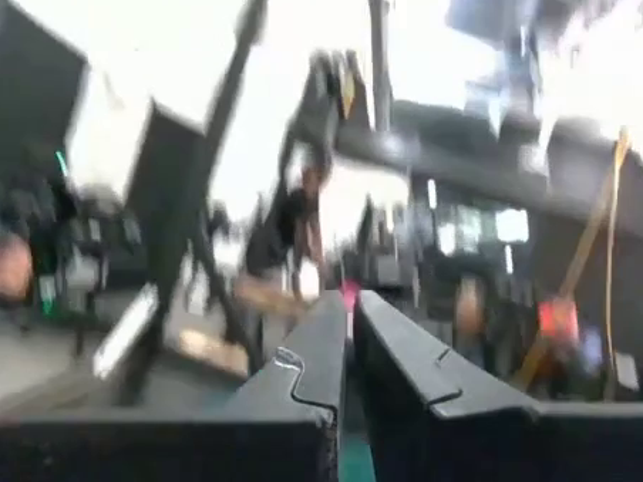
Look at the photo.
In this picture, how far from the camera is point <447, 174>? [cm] Approximately 351.1 centimeters
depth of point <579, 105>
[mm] Approximately 3295 millimeters
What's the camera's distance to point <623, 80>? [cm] Approximately 306.5 centimeters
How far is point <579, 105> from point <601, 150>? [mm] Approximately 484 millimeters
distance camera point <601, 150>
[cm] Approximately 356.1 centimeters
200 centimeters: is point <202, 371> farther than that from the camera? No
